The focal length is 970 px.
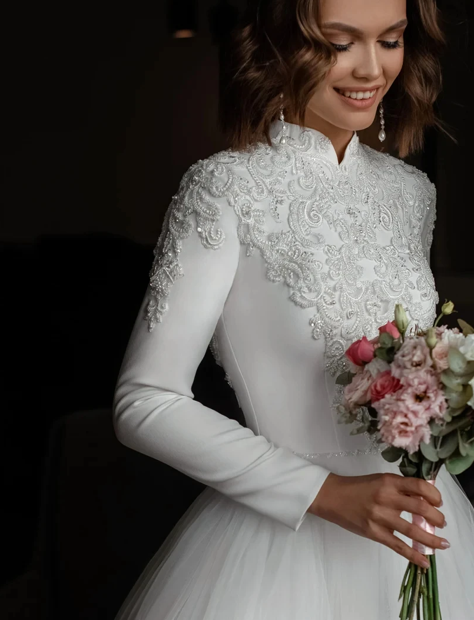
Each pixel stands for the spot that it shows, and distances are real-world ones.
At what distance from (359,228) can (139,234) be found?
2.52 feet

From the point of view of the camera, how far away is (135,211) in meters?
2.19

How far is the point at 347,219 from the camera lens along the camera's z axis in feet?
5.11

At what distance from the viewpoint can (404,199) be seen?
169 cm

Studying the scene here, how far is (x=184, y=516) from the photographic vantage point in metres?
1.65

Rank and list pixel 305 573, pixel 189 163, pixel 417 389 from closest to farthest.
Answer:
1. pixel 417 389
2. pixel 305 573
3. pixel 189 163

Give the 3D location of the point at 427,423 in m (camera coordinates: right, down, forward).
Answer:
(0.24, 0.14, 1.22)

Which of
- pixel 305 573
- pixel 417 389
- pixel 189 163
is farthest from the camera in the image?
pixel 189 163

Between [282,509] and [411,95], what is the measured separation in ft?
2.58

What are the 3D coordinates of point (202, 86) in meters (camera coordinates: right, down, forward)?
(-0.08, -0.50, 2.19)

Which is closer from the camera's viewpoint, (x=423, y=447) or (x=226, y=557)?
(x=423, y=447)

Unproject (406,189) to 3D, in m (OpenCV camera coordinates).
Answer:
(0.30, -0.21, 1.72)

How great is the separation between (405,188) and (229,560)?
0.72m

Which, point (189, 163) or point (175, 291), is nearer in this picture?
point (175, 291)

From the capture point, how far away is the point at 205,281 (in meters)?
1.47

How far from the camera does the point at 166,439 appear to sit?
141cm

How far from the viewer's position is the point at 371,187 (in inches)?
64.7

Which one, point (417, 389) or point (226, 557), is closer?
point (417, 389)

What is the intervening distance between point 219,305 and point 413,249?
0.37 m

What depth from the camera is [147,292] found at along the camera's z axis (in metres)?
1.50

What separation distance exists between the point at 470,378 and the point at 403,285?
36 cm

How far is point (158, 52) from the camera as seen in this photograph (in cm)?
218

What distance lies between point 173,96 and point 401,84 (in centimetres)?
64
